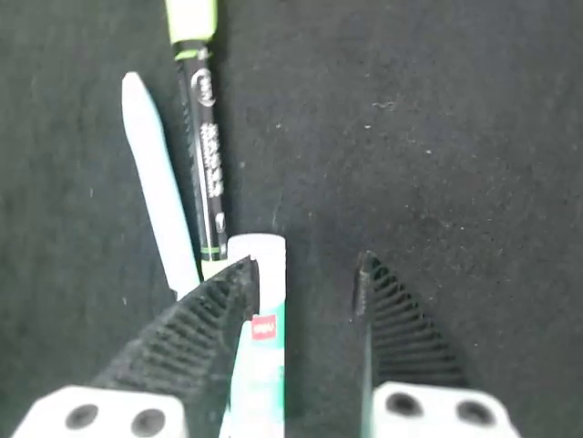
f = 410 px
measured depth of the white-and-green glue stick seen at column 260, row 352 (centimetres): 13.8
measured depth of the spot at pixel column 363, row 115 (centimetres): 14.5
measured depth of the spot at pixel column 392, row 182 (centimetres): 15.0
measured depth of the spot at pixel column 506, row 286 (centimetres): 16.0
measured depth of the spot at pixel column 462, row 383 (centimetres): 8.4
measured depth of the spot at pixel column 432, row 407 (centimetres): 7.5
